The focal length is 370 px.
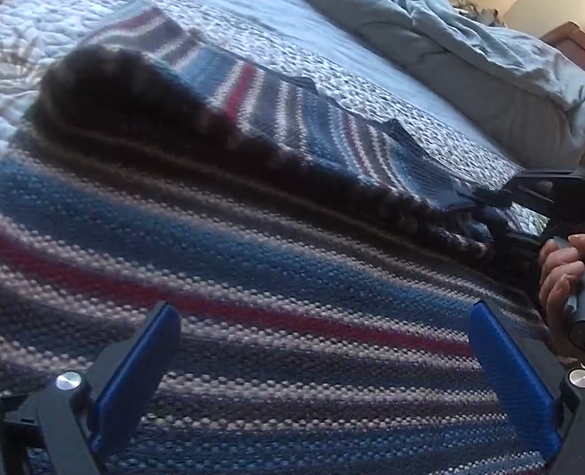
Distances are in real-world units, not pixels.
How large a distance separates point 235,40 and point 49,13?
9.64 inches

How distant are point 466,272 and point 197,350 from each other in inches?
9.89

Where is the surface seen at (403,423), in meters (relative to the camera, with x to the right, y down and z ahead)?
(0.057, 0.102, 0.173)

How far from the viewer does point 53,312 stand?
0.120 metres

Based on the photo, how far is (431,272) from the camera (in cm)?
27.6

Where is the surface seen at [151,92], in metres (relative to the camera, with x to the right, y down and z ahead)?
(-0.083, -0.081, 0.190)

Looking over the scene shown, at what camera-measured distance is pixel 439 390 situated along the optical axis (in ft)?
0.658

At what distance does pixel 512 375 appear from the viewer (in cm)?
8.5

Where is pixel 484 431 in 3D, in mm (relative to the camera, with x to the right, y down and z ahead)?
(122, 132, 194)

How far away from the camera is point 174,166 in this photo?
7.84 inches

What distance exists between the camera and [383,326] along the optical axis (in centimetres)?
21.2

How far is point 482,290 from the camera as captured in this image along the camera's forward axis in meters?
0.298

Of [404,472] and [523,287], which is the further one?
[523,287]

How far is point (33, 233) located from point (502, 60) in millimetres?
938

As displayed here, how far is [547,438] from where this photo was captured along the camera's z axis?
0.060 m

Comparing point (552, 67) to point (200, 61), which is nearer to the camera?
point (200, 61)

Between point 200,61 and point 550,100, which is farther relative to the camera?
point 550,100

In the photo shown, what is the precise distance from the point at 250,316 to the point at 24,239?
110 millimetres

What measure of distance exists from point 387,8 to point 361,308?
771 millimetres

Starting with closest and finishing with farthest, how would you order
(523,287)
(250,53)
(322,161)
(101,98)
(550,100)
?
(101,98)
(322,161)
(523,287)
(250,53)
(550,100)

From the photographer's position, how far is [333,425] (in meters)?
0.156

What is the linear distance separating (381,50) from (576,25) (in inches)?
52.98

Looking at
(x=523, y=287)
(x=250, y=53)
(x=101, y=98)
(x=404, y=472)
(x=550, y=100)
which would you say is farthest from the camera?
(x=550, y=100)
